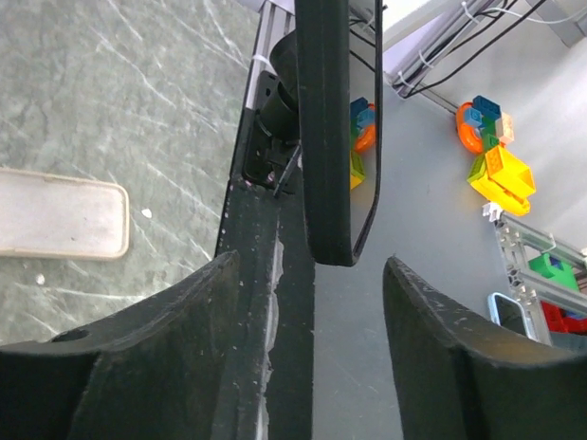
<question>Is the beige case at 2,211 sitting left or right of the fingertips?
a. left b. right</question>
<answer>a</answer>
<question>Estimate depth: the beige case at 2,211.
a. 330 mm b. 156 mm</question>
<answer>a</answer>
